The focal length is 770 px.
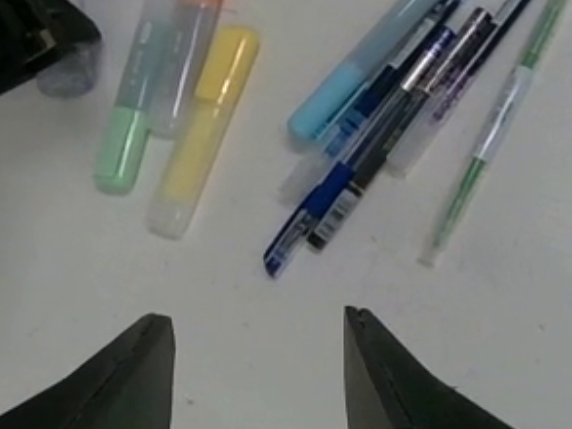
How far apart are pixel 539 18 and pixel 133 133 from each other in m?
0.219

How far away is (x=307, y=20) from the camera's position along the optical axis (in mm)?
416

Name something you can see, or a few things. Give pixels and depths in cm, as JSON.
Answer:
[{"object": "grey-green pen", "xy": [500, 125], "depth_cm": 35.6}, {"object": "slim pens", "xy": [408, 96], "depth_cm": 37.6}]

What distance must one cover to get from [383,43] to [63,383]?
30.2 centimetres

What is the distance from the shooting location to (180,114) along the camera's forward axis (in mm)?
424

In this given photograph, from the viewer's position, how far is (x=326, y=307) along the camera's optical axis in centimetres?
37.3

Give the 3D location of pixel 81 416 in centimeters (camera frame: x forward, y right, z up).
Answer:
(9.2, -2.4, -2.4)

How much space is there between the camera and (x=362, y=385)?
0.114 meters

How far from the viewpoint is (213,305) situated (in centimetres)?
39.6

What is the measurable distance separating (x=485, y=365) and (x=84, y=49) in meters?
0.274

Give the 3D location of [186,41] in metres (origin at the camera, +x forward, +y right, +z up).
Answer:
(0.427, -0.055, 0.095)

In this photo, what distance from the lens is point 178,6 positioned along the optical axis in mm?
433

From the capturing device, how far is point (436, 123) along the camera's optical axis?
0.369m

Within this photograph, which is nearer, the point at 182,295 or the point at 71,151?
the point at 182,295

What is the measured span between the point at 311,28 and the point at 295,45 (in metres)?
0.012

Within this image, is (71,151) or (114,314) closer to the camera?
(114,314)

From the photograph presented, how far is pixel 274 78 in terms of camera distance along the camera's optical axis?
16.33 inches

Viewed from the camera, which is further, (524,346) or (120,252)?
(120,252)
